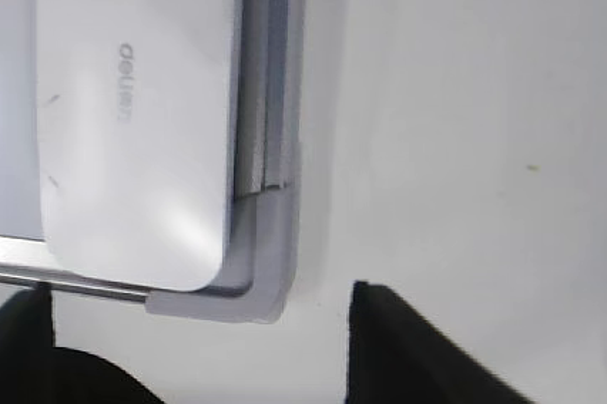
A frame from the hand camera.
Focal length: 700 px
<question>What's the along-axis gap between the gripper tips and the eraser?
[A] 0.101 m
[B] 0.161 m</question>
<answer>A</answer>
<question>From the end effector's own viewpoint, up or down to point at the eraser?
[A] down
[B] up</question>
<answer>B</answer>
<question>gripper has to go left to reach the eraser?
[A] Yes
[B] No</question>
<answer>A</answer>
